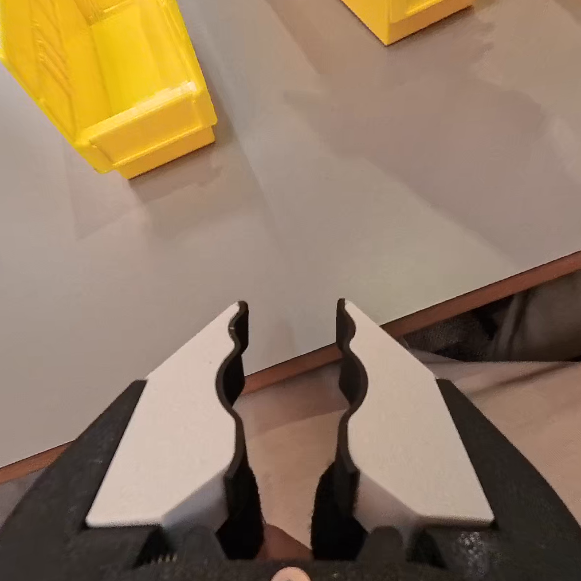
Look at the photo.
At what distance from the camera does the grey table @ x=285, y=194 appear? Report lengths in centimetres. From the lens, the grey table @ x=285, y=194 is about 27.4 centimetres away.
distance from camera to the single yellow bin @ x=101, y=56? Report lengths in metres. The single yellow bin @ x=101, y=56 appears at a camera distance of 0.410 metres.
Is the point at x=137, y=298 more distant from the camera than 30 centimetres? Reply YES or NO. NO
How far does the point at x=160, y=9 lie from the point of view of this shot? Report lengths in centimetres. The depth of the point at x=160, y=9 is 42.7 centimetres.
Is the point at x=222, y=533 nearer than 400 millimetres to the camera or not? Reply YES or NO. YES
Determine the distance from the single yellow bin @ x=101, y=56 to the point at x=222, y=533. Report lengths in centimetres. Going straight from the single yellow bin @ x=101, y=56 to the point at x=222, y=533 covers 46.3 centimetres.
